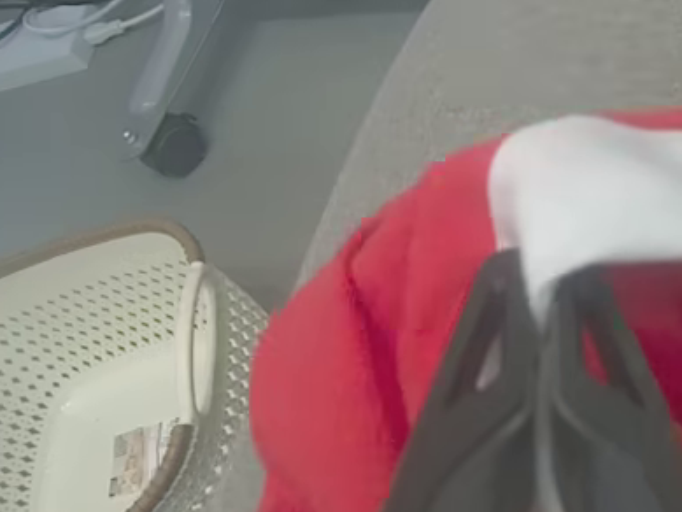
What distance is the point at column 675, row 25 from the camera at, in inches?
10.2 in

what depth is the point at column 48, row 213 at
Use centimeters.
102.6 cm

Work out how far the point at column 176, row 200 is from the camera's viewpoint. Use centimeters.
93.7 cm

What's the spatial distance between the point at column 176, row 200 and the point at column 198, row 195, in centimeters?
2.5 cm

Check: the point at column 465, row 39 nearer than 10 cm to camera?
no

